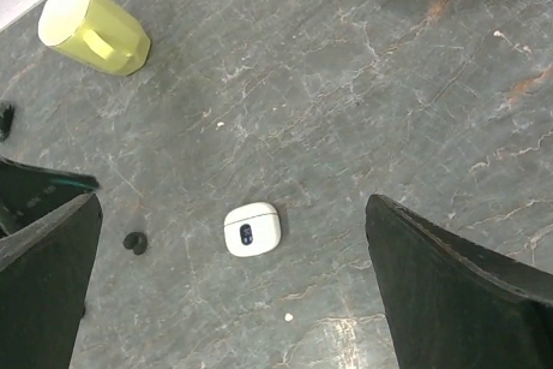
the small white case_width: 0.053 m
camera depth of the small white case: 0.414 m
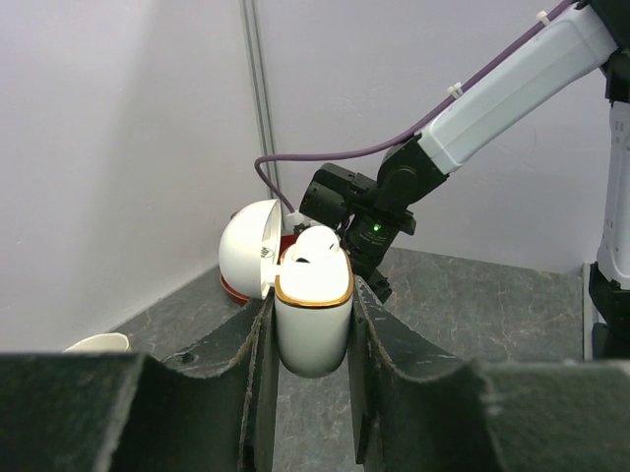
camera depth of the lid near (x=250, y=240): 0.121 m
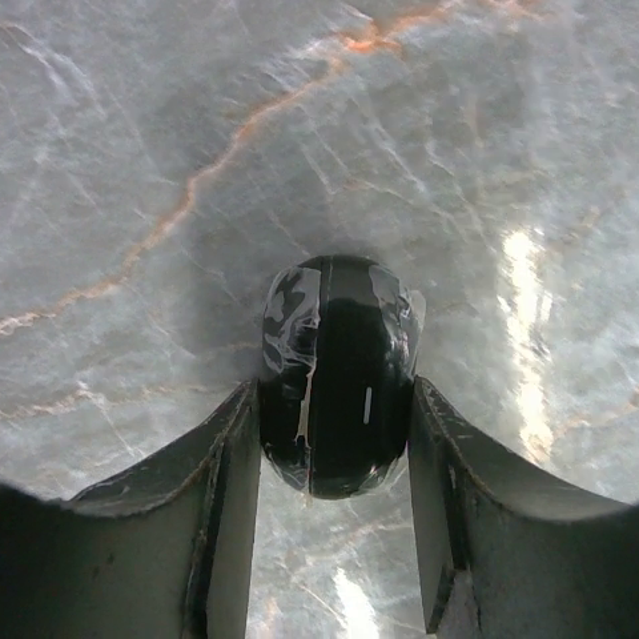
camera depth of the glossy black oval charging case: 0.120 m
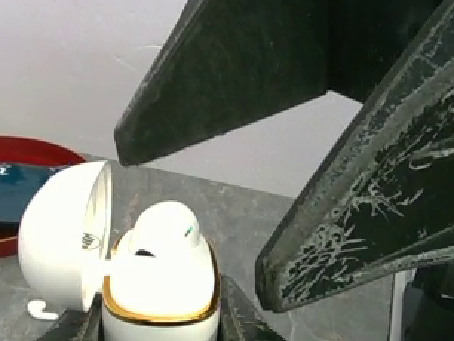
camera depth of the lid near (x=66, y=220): 0.123 m
